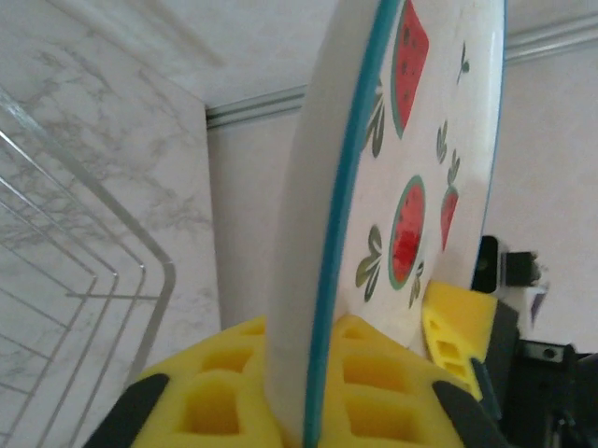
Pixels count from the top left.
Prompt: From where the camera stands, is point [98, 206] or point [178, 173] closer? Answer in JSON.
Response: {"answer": "point [98, 206]"}

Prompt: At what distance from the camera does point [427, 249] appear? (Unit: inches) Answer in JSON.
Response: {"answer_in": 6.4}

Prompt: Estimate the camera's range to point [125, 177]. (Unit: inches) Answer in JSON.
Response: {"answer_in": 18.6}

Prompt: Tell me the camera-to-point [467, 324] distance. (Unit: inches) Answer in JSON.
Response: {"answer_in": 6.6}

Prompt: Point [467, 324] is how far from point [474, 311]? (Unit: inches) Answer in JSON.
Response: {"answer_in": 0.3}

